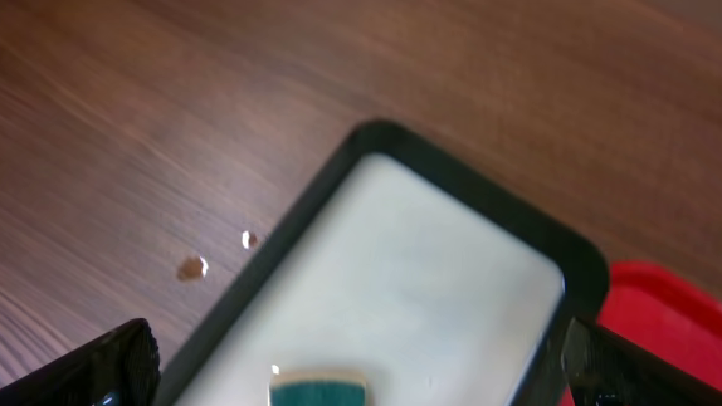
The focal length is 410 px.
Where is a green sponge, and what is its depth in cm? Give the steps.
Position in the image: (312, 396)
Endpoints: (269, 397), (365, 397)
Size in the image = 365 − 269 = 96 px
Real size ≈ 5.8 cm
Depth = focal length × real size / size in the image = 410 × 5.8 / 96 = 24.8 cm
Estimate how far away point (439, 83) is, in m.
0.34
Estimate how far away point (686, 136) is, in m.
0.33
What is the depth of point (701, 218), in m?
0.31
